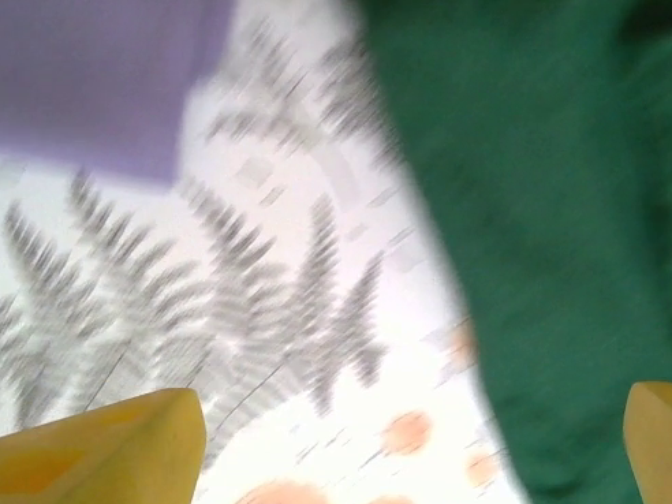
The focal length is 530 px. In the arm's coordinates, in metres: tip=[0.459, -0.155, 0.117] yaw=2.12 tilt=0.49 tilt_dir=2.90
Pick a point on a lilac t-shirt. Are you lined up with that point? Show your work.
Lilac t-shirt: pixel (81, 15)
Where the gripper would land: (315, 284)
Error right in the image ≈ -0.063 m
Error up in the image ≈ 0.083 m
Image right, in the arm's axes = (cos(yaw), sin(yaw)) = (cos(2.12), sin(2.12)) = (-0.522, 0.853)
Image up, in the arm's axes = (-sin(yaw), cos(yaw)) = (-0.853, -0.522)
Move = error right × image right + error up × image up = -0.063 × (-0.522, 0.853) + 0.083 × (-0.853, -0.522) = (-0.038, -0.097) m
New position = tip + move = (0.459, -0.155) + (-0.038, -0.097) = (0.421, -0.252) m
Length of the move = √((-0.038)² + (-0.097)²) = 0.104 m
Lined up (within 0.02 m)? 0.104 ≥ 0.02, so no
